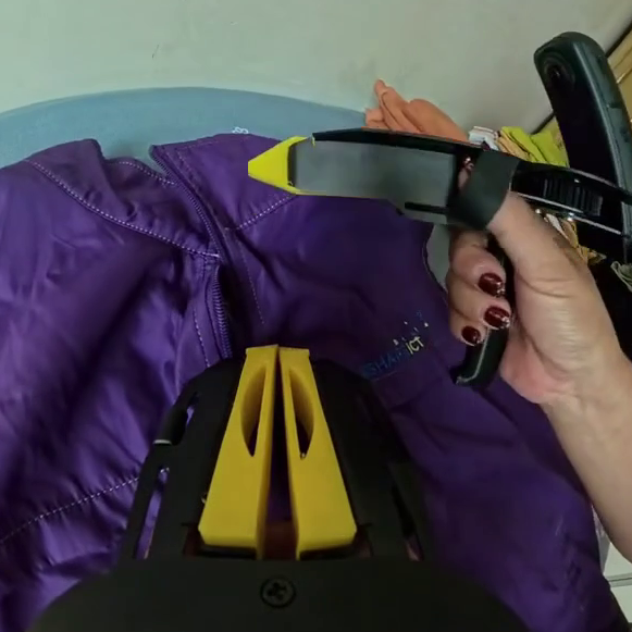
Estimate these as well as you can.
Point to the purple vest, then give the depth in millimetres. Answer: (58, 320), 130 mm
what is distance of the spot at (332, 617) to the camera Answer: About 36 mm.
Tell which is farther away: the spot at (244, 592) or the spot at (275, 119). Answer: The spot at (275, 119).
